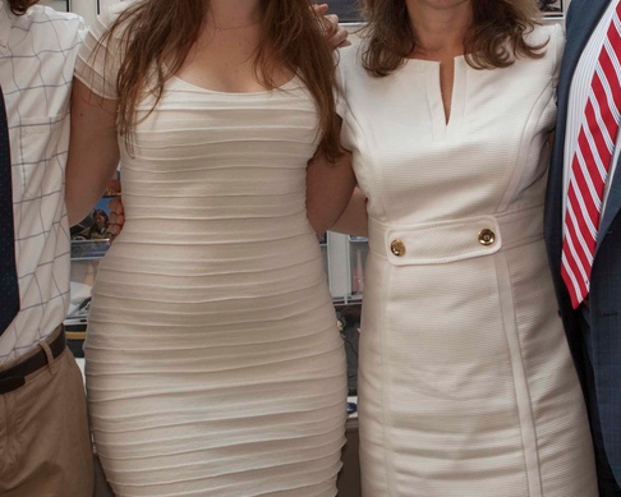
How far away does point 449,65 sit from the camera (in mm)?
1915

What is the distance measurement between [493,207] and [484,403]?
0.33m

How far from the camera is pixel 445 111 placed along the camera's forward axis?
1859mm

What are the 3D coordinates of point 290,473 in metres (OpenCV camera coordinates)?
(-0.03, 0.38, 1.85)

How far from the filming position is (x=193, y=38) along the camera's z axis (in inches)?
71.9

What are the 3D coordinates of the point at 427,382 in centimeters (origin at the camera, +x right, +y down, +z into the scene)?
(20, 22, 181)

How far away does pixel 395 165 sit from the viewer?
182 centimetres

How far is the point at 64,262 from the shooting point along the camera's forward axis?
1.76 metres

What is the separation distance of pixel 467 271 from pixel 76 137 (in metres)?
0.70

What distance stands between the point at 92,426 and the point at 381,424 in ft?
1.63

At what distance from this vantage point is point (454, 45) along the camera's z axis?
1.93 m

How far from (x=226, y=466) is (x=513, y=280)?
57 cm

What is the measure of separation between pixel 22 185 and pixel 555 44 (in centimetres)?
98

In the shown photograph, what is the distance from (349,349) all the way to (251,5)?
2.58ft

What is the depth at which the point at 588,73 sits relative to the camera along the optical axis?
1738 mm

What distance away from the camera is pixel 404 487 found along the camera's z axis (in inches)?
73.5

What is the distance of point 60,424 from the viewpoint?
1.72 m

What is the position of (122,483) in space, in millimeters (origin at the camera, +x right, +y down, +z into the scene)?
(-317, 393, 1842)
